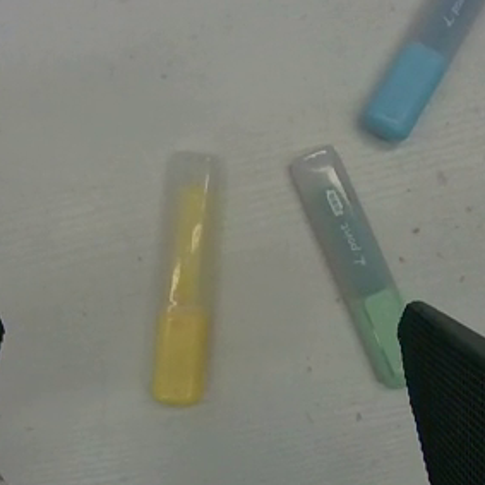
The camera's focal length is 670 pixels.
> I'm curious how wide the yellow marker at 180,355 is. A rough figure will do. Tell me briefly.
The width of the yellow marker at 180,355 is 2 centimeters.
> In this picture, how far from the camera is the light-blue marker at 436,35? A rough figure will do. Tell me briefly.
The depth of the light-blue marker at 436,35 is 31 centimeters.
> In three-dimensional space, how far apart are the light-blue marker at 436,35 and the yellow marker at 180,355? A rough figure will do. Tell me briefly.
From the light-blue marker at 436,35 to the yellow marker at 180,355 it is 19 centimeters.
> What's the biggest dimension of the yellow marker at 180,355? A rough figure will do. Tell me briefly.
Measured along its longest side, the yellow marker at 180,355 is about 12 centimeters.
